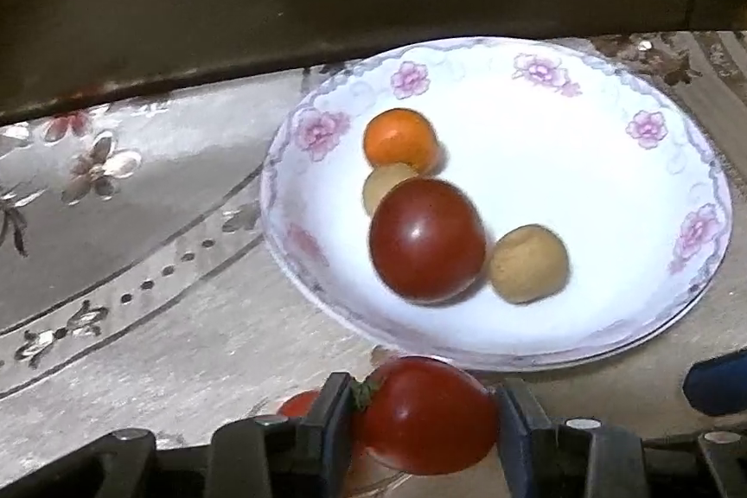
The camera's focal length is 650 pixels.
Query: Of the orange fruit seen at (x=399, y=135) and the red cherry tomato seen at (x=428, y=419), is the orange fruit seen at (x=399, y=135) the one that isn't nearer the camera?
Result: Yes.
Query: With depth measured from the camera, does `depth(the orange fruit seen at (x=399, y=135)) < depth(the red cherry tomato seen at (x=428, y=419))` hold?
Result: No.
